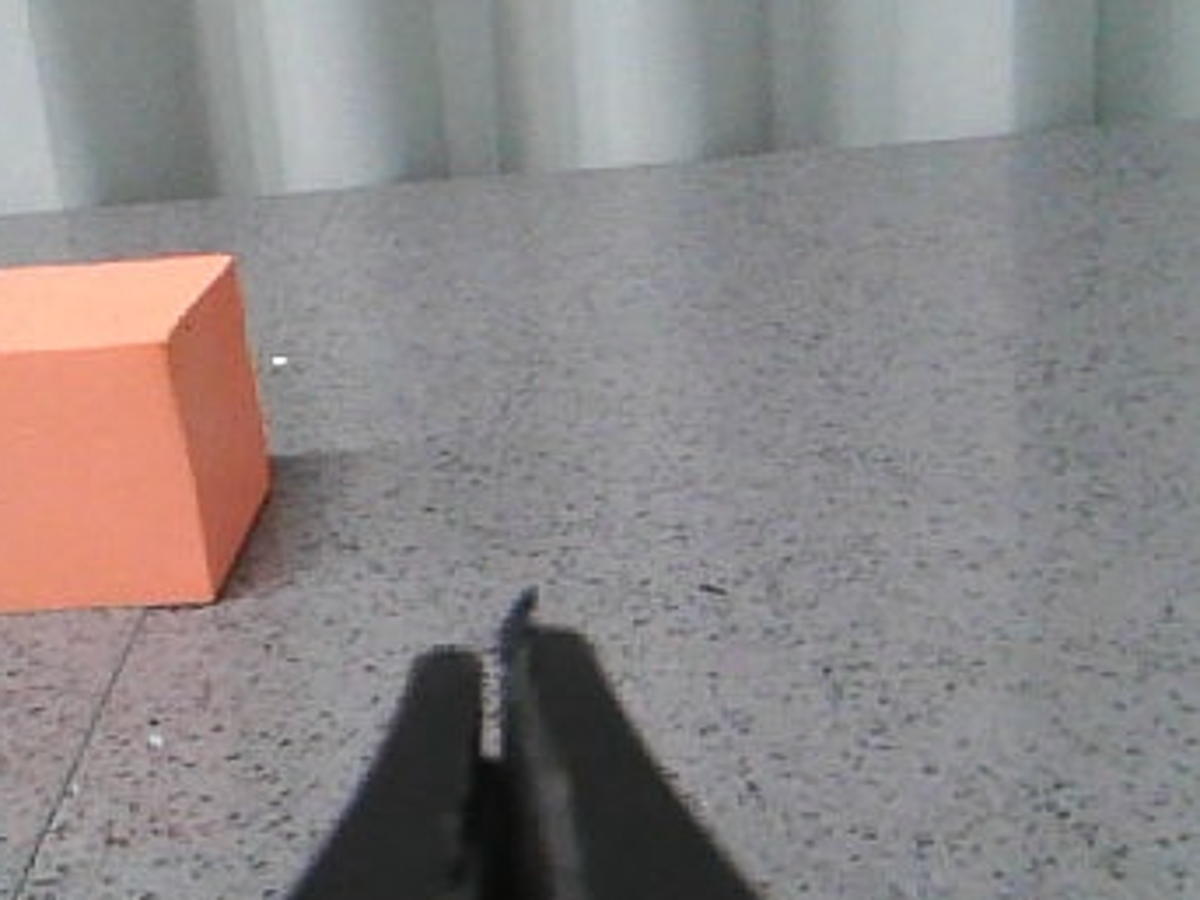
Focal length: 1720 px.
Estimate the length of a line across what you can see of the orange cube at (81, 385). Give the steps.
Real size ≈ 8.1 cm
Endpoints: (73, 267), (97, 603)
Apparent size = √((97 - 73)² + (603 - 267)²) = 337 px
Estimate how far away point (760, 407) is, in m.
0.457
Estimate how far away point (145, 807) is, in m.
0.312
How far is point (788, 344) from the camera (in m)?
0.499
